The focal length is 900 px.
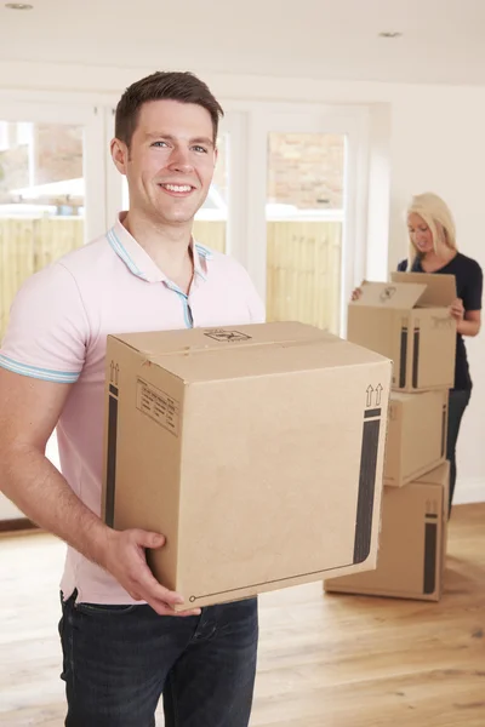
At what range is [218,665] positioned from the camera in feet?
4.48

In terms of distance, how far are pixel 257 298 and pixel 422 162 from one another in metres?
2.92

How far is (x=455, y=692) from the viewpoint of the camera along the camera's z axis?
2.69 meters

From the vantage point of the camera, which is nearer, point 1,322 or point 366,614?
point 366,614

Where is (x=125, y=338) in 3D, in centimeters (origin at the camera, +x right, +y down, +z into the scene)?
(-15, -3, 117)

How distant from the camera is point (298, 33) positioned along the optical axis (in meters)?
2.99

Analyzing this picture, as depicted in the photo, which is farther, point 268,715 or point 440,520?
point 440,520

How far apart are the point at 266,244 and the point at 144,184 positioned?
2951mm

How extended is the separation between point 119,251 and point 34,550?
278cm

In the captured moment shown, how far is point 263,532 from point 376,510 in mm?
182

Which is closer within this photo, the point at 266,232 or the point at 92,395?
the point at 92,395

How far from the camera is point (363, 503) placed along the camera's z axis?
120 centimetres

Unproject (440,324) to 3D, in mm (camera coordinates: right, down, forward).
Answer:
(713, -142, 3250)

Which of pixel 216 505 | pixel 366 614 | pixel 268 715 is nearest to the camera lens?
pixel 216 505

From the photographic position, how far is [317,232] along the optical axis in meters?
4.33

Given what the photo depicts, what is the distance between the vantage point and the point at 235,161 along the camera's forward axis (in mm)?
4160

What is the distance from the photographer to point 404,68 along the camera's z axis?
3744 millimetres

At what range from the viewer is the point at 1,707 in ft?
8.49

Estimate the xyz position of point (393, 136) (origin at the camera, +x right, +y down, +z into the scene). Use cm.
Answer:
(69, -104, 414)

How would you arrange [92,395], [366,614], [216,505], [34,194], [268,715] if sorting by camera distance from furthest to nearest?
[34,194]
[366,614]
[268,715]
[92,395]
[216,505]

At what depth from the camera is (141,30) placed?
297 centimetres

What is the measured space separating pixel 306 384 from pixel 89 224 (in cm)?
306

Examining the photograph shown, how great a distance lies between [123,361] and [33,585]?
2541 millimetres
